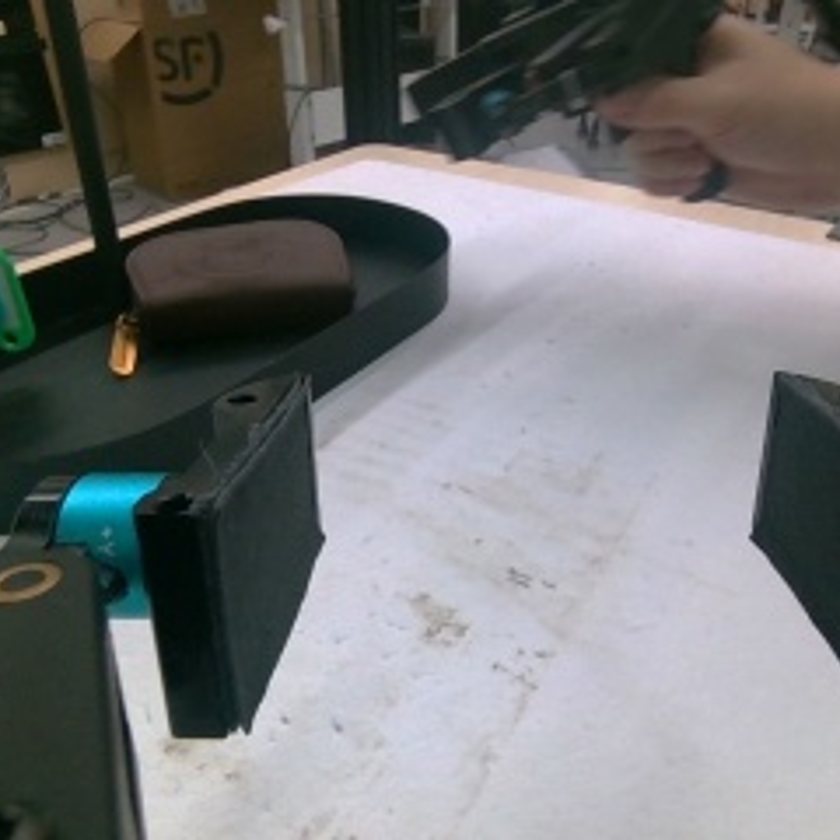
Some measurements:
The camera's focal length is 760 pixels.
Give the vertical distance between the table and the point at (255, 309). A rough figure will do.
about 17mm

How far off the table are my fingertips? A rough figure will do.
about 104mm

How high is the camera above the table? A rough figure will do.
about 170mm

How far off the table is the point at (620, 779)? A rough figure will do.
about 0mm

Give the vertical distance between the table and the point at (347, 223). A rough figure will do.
about 20mm

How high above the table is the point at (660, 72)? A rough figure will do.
about 126mm

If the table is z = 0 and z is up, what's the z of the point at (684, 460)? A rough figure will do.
about 0mm

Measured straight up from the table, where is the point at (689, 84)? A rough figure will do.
about 121mm

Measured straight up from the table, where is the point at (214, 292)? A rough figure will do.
about 26mm

